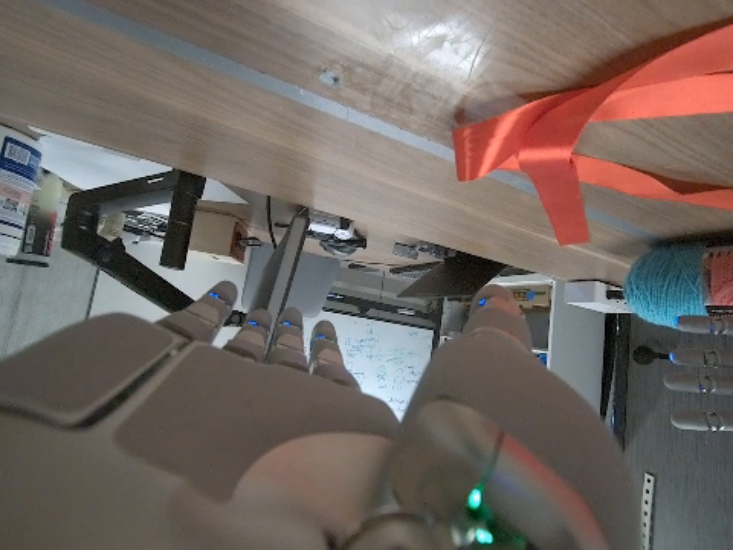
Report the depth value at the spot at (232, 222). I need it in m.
Approximately 0.973m.
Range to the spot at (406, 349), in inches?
That's 87.1in.
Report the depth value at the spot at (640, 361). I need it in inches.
I'd say 66.2in.
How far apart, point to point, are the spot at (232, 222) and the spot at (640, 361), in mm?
1945mm
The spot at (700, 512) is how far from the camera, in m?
About 1.323m from the camera.
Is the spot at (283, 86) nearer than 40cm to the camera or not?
yes
